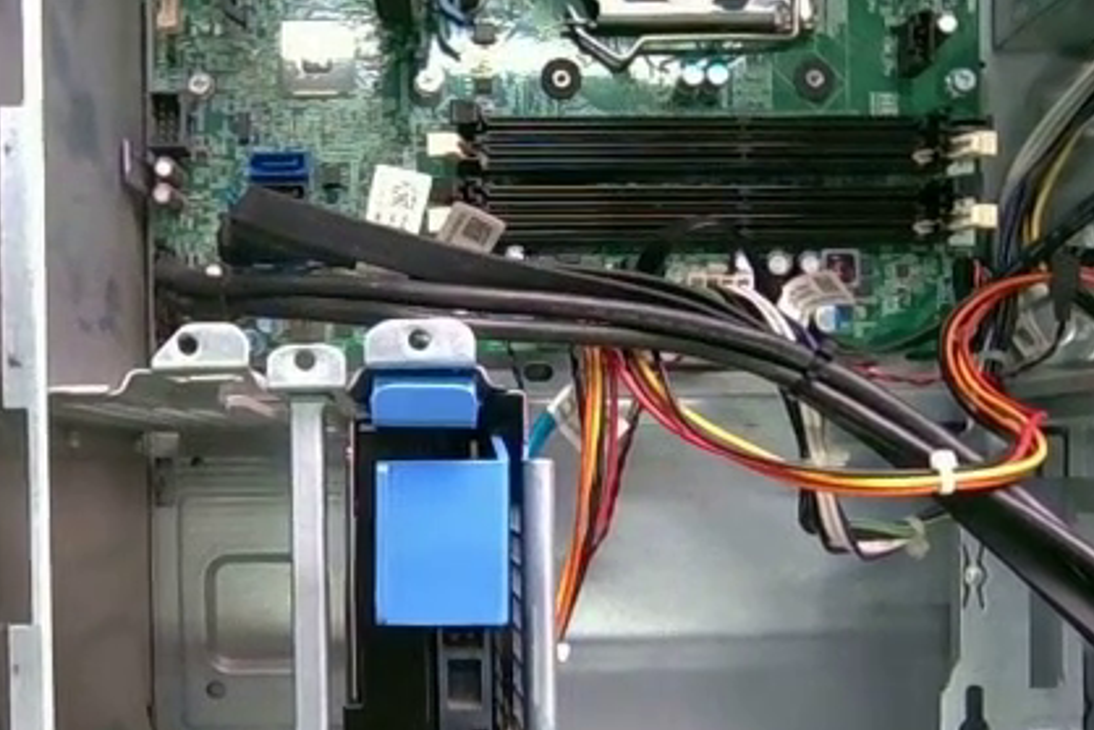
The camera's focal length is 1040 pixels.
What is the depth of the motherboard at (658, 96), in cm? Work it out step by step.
True size ≈ 24.3 cm
Opposite edges: (153, 96), (980, 96)
Apparent size = 980 − 153 = 827 px
Distance from the camera = focal length × true size ÷ apparent size = 1040 × 24.3 ÷ 827 = 30.6 cm
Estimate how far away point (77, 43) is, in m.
0.24
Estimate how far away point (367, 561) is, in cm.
16.7
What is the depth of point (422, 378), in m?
0.16
